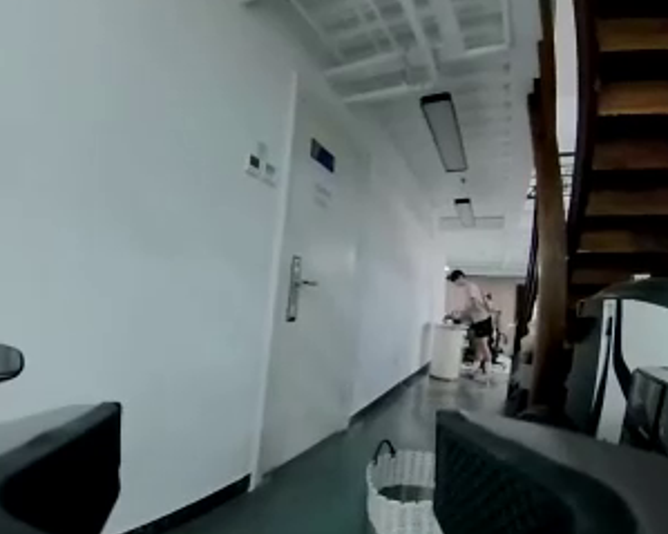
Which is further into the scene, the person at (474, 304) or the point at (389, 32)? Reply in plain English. Ranking the person at (474, 304) and the point at (389, 32) by depth, the farther comes out as the person at (474, 304).
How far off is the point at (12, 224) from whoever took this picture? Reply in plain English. In this image, the depth of the point at (12, 224) is roughly 1.9 feet.
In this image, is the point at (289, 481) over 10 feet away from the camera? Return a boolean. False
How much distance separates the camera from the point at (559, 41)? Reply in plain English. Relative to the camera, the point at (559, 41) sits at a depth of 4.5 feet.
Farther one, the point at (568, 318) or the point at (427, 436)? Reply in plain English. Comparing the point at (568, 318) with the point at (427, 436), the object at greater depth is the point at (427, 436).
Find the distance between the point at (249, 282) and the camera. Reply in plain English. In this image, the depth of the point at (249, 282) is roughly 4.6 feet.
